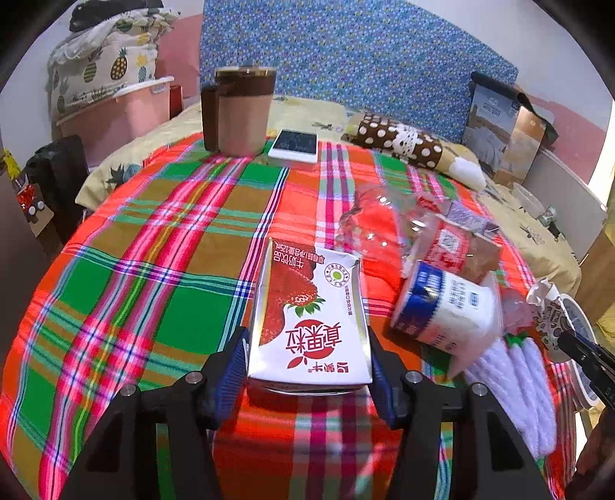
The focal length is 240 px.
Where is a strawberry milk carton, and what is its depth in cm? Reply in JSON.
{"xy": [308, 315], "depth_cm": 10.2}
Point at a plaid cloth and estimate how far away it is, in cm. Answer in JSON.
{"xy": [154, 269], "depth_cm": 15.6}
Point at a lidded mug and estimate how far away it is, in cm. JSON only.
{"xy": [240, 112], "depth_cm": 25.2}
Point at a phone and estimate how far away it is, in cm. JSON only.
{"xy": [294, 144], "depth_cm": 33.0}
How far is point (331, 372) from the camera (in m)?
0.087
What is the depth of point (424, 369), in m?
0.139
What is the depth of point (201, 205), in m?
0.213
